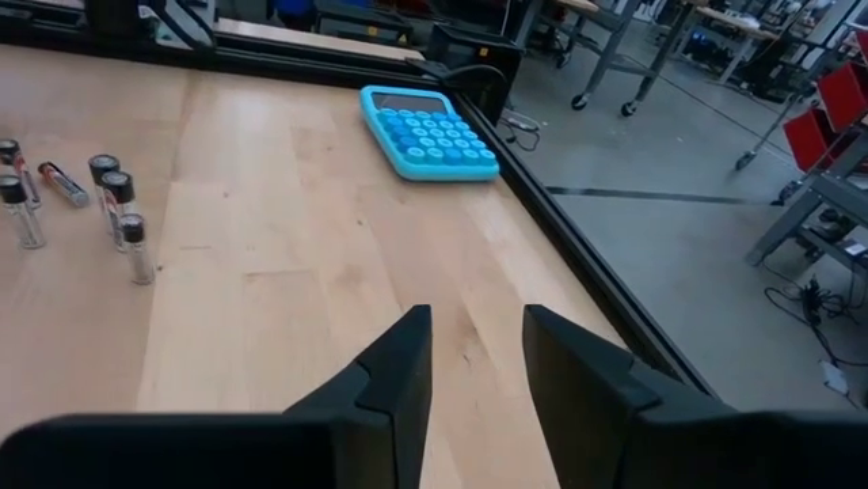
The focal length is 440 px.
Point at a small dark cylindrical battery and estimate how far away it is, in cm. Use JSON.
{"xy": [14, 194], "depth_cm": 22.5}
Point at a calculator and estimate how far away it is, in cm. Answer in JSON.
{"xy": [436, 150], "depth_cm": 40.6}
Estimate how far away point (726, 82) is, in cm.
545.9
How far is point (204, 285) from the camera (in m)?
0.258
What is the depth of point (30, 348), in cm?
20.5
